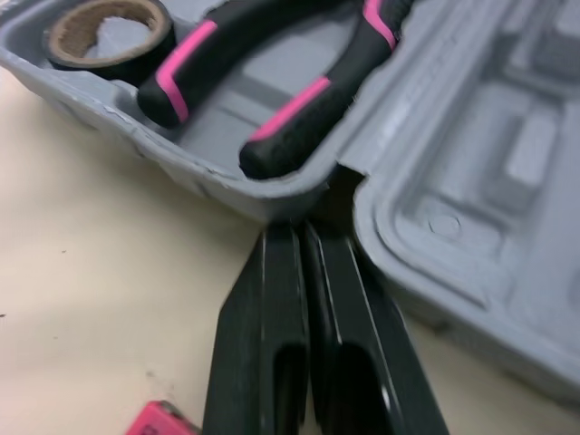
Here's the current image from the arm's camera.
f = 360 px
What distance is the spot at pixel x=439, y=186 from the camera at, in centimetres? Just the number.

9

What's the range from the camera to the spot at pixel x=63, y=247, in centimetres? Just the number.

11

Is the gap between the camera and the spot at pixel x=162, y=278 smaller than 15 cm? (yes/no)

yes

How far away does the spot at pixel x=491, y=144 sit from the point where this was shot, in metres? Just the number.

0.10

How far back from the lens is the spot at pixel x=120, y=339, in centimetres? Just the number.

10

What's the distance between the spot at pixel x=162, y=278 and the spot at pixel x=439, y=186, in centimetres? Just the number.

8

